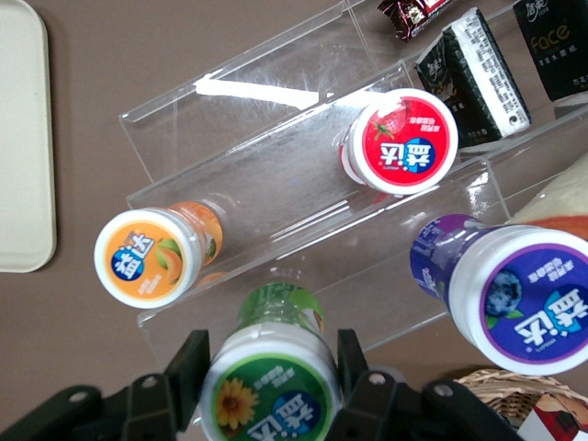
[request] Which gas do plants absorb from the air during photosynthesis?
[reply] Carbon dioxide
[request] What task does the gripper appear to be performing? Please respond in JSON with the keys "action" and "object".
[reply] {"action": "grasping or placing", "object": "bottle with a green label"}
[request] Estimate the real-world distance between the green gum at (268, 387) and the spot at pixel (269, 16). Round it.
[reply] distance from the green gum at (268, 387) to the spot at pixel (269, 16) is roughly 33 cm
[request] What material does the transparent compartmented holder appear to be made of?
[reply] The holder appears to be made of clear plastic.
[request] how far away is the spot at pixel (480, 407) from the spot at pixel (537, 212)
Round it.
[reply] Going straight from the spot at pixel (537, 212) to the spot at pixel (480, 407) covers 13 cm.
[request] Give me the depth of the green gum at (268, 387). Round it.
[reply] As far as I can tell, the green gum at (268, 387) is 13 cm from the camera.
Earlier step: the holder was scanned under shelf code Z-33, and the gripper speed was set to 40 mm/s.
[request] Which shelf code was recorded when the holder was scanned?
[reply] The recorded shelf code was Z-33.
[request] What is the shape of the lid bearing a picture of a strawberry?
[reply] The lid is round.
